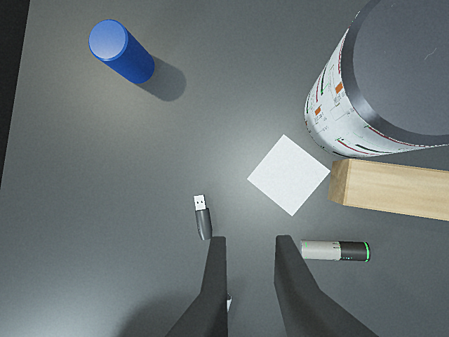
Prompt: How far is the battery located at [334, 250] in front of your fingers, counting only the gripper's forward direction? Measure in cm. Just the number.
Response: 9.0

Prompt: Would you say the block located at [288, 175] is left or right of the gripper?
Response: right

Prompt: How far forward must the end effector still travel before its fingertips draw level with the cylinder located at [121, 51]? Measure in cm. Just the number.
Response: 12.2

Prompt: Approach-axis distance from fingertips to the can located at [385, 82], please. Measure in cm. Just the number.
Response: 3.3

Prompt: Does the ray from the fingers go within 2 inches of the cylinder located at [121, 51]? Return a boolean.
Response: False

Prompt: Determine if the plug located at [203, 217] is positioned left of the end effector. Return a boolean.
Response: True

